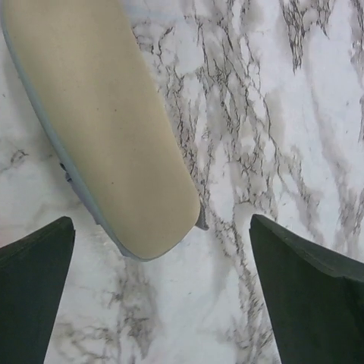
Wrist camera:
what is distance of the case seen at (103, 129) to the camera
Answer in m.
Roughly 0.165 meters from the viewpoint.
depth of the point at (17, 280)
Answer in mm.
I'd estimate 94 millimeters.
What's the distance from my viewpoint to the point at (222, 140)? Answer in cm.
Around 27.4 centimeters.
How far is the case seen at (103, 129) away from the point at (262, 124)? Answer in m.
Approximately 0.176 meters.
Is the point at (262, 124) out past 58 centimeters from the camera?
nope
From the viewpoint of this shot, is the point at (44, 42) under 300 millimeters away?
yep
